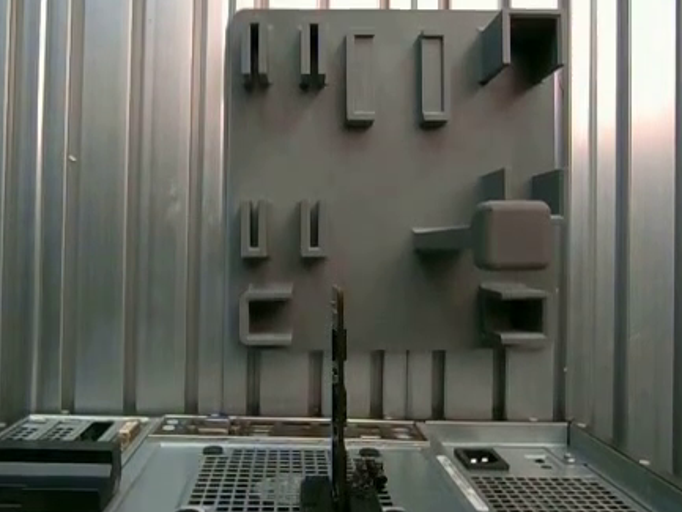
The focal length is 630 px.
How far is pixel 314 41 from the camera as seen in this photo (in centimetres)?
38.0

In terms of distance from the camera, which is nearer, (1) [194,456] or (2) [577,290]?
(1) [194,456]

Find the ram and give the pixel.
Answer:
[339,363]

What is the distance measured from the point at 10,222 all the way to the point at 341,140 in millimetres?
218

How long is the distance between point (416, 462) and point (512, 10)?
0.258m

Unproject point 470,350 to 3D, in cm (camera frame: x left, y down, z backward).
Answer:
(-8.1, 6.0, -40.4)

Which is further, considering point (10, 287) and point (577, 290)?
point (577, 290)

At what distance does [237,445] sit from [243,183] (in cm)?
15.8

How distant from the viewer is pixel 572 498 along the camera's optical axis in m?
0.313

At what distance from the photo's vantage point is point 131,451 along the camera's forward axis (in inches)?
12.45

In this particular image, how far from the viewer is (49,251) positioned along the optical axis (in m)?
0.387

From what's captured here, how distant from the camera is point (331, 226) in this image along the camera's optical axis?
0.396 meters

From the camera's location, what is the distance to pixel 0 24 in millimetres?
383

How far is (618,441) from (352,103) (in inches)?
10.87

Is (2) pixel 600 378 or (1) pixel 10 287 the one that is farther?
(2) pixel 600 378

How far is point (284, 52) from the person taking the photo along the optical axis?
1.287 feet

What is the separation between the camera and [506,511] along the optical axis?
0.295m

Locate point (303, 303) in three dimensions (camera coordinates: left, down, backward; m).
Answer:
(0.024, 0.030, -0.395)
